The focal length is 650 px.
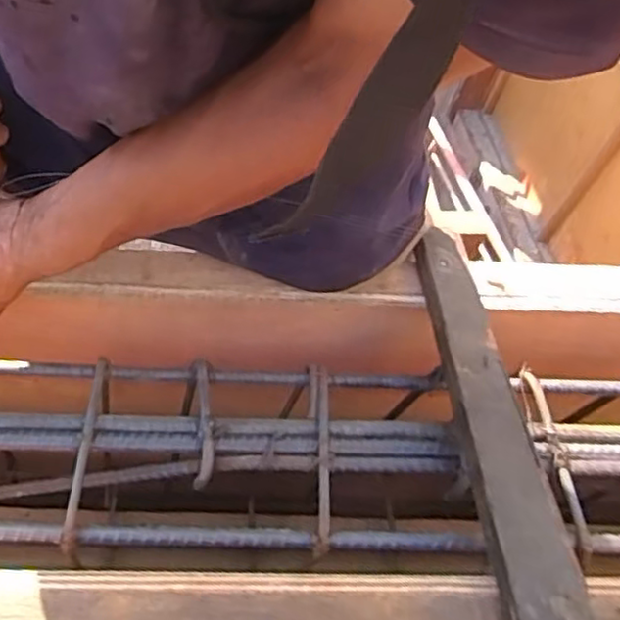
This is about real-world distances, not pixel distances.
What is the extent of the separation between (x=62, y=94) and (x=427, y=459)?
398mm

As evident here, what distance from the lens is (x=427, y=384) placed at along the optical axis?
1.943ft

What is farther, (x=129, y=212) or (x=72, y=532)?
(x=72, y=532)

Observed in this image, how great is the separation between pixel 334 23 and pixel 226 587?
13.81 inches

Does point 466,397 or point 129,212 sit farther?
point 466,397

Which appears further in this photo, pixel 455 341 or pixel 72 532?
pixel 455 341

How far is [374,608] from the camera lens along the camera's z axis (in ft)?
1.509

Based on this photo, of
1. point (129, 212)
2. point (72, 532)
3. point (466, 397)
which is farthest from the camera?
point (466, 397)

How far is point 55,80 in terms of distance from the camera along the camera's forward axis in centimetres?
27.7

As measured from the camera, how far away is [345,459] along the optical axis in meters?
0.541

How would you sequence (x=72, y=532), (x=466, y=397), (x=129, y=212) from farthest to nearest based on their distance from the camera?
(x=466, y=397) > (x=72, y=532) > (x=129, y=212)

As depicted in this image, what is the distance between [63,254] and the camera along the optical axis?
405 millimetres

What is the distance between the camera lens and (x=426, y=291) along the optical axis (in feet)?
1.884

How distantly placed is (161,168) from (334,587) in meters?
0.290

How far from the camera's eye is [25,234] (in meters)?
0.410

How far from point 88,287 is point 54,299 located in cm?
3.2

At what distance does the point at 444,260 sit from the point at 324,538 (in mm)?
238

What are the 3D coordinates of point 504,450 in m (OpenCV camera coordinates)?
(0.125, 0.088, 0.502)

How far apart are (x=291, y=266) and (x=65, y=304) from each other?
0.624ft

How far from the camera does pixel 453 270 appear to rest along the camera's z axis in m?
0.573

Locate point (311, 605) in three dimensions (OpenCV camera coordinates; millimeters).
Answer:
(-5, 178, 452)

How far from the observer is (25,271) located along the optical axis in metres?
0.417

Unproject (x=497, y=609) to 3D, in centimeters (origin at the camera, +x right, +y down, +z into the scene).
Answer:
(10.8, 17.9, 47.6)
